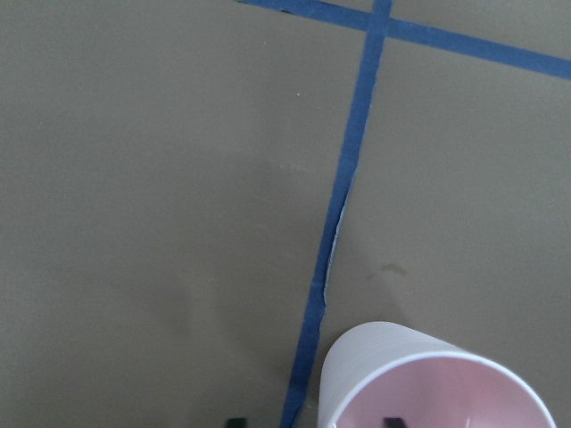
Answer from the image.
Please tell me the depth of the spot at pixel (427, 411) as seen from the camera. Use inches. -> 8.1
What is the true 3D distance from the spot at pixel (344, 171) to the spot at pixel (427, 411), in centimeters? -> 12.7
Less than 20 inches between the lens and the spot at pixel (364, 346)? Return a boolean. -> true
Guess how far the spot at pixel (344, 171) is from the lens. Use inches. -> 8.3
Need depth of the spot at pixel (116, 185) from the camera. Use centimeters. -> 21.0
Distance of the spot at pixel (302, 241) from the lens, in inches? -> 8.3
